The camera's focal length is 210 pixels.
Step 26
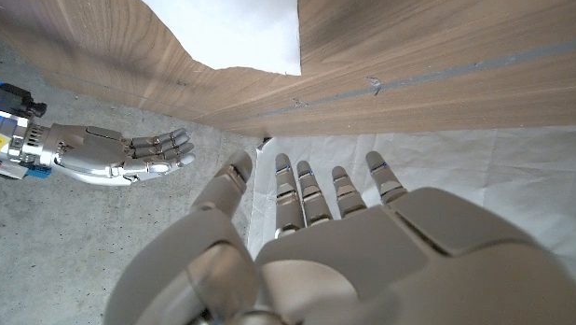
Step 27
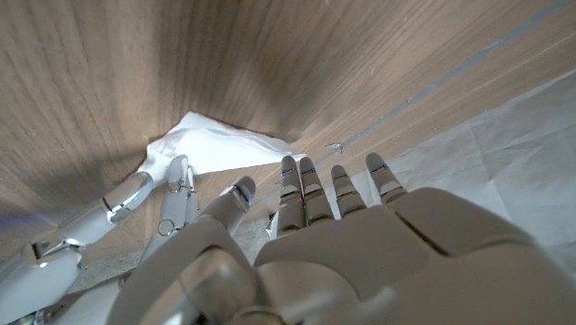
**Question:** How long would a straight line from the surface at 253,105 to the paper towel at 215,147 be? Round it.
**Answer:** 0.06 m

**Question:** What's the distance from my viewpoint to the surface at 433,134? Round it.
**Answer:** 0.44 m

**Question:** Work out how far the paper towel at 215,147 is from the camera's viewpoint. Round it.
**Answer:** 0.19 m

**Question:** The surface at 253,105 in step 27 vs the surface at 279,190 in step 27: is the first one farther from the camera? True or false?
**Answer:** false

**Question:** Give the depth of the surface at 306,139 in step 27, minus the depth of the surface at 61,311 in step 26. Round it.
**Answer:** -0.40 m

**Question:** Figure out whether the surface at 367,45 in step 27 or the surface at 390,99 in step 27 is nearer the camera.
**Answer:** the surface at 367,45 in step 27

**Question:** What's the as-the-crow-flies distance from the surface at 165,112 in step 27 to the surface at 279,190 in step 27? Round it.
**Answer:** 0.38 m

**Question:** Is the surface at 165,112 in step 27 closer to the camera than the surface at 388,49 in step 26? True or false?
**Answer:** true

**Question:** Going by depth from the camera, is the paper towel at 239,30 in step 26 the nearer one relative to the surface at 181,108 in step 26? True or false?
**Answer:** true

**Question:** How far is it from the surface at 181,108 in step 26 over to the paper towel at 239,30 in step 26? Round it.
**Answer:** 0.55 m

